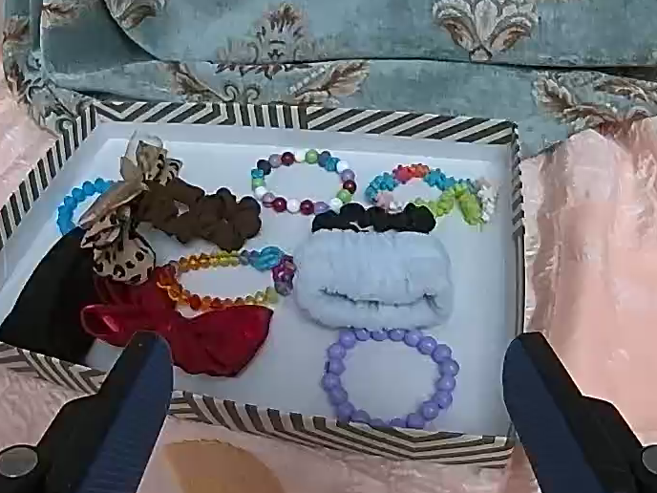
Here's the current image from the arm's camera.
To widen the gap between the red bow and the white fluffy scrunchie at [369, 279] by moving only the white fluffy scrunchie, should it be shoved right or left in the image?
right
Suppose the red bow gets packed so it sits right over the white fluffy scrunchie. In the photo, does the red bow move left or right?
right
